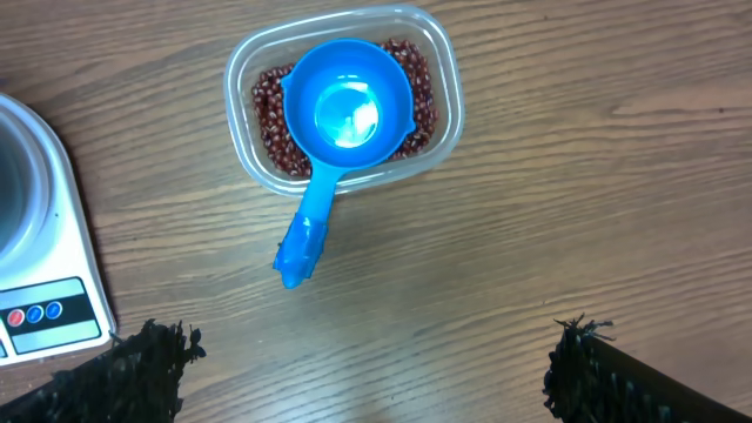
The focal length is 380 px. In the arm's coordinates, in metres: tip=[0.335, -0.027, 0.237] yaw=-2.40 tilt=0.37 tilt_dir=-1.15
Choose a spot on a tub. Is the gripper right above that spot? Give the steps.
Tub: at (441, 71)
Spot straight below the gripper: (341, 226)
Gap right in the image ≈ 0.069 m
Gap up in the image ≈ 0.118 m
Image right, in the arm's axes = (cos(yaw), sin(yaw)) = (cos(-2.40), sin(-2.40)) = (-0.737, -0.675)
Image up, in the arm's axes = (-sin(yaw), cos(yaw)) = (0.675, -0.737)
Move = gap right × image right + gap up × image up = 0.069 × (-0.737, -0.675) + 0.118 × (0.675, -0.737) = (0.029, -0.134) m
Goal = tip + move = (0.335, -0.027) + (0.029, -0.134) = (0.364, -0.161) m
Distance to move = √(0.029² + (-0.134)²) = 0.137 m
Lined up (within 0.02 m)? 0.137 ≥ 0.02, so no
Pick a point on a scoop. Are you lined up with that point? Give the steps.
Scoop: at (341, 112)
Spot straight below the gripper: (341, 226)
Gap right in the image ≈ -0.001 m
Gap up in the image ≈ 0.093 m
Image right, in the arm's axes = (cos(yaw), sin(yaw)) = (cos(-2.40), sin(-2.40)) = (-0.737, -0.675)
Image up, in the arm's axes = (-sin(yaw), cos(yaw)) = (0.675, -0.737)
Move = gap right × image right + gap up × image up = -0.001 × (-0.737, -0.675) + 0.093 × (0.675, -0.737) = (0.064, -0.068) m
Goal = tip + move = (0.335, -0.027) + (0.064, -0.068) = (0.399, -0.095) m
Distance to move = √(0.064² + (-0.068)²) = 0.093 m
Lined up (within 0.02 m)? 0.093 ≥ 0.02, so no
